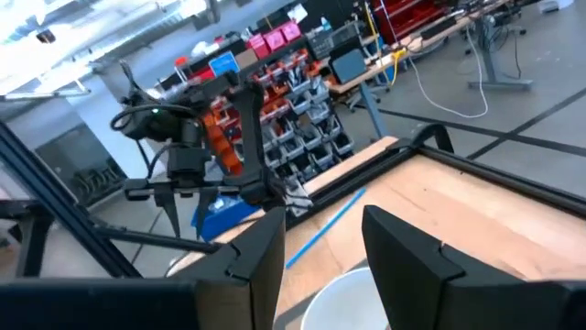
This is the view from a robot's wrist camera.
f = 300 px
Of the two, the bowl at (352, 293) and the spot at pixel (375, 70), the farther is the spot at pixel (375, 70).
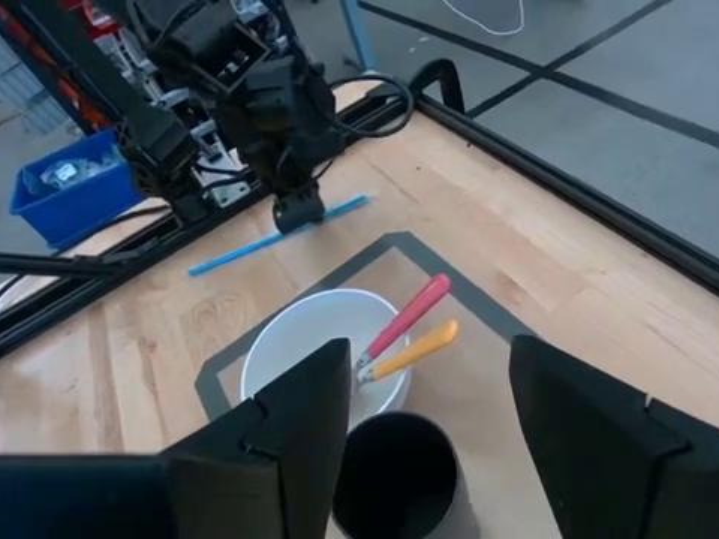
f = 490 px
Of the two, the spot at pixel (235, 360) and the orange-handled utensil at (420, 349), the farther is the spot at pixel (235, 360).
